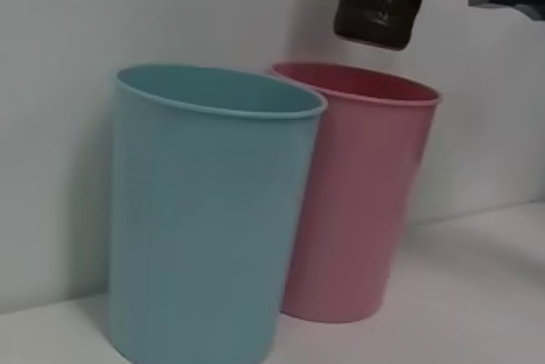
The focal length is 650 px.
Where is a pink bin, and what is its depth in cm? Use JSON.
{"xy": [369, 147], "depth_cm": 52.7}
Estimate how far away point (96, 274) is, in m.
0.60
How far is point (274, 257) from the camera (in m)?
0.48
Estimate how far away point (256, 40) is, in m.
0.61
